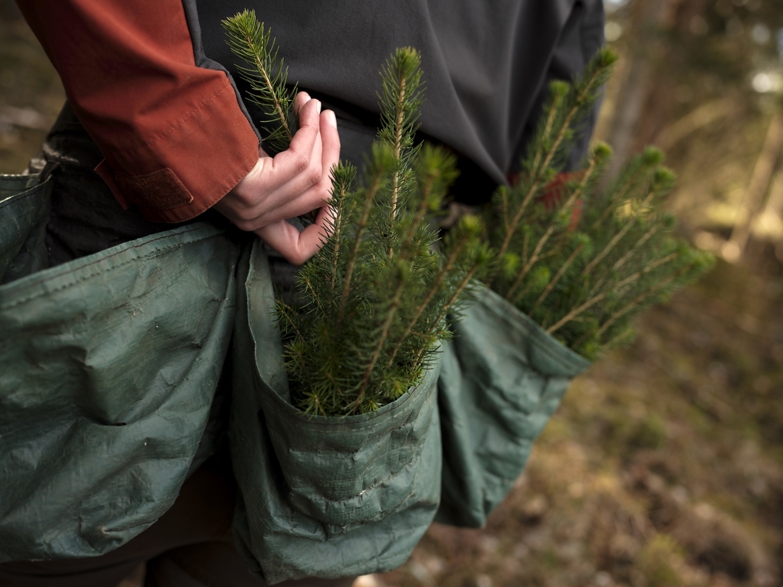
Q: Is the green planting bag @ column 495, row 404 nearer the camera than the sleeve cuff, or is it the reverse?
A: The sleeve cuff.
